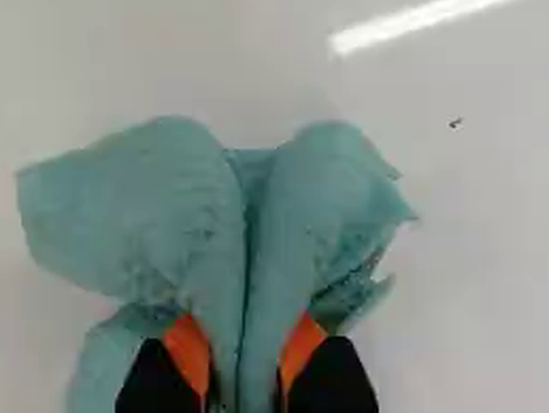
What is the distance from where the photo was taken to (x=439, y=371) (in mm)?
254

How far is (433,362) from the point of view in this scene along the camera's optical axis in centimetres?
25.4

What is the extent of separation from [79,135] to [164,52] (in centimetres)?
6.4

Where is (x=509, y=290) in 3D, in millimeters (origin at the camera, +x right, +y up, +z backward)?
(118, -43, -264)

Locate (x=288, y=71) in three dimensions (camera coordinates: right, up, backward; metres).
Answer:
(0.006, 0.072, -0.281)

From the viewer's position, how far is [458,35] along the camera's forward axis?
291 millimetres

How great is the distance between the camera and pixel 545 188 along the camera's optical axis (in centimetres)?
27.6

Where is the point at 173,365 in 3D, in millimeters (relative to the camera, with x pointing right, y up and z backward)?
(-28, -43, -132)

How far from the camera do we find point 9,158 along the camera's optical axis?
0.857 feet

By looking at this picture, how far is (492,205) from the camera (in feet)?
0.895

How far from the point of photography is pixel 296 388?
0.125 meters

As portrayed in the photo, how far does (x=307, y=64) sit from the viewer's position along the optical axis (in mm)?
283

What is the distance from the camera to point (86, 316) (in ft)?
0.812
